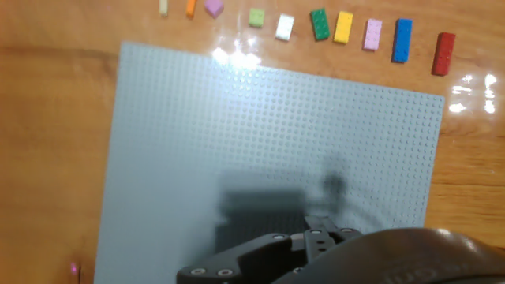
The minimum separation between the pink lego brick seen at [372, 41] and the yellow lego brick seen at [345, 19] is 1.8 cm.
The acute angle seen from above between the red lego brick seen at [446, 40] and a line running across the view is 82°.
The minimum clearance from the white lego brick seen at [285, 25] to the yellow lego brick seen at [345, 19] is 4.8 cm.
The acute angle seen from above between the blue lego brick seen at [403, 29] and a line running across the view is 85°.
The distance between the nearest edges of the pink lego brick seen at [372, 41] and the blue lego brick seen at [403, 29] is 1.8 cm.
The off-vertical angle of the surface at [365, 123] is 89°.
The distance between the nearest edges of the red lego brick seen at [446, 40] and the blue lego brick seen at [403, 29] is 3.2 cm.
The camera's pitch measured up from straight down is 4°.
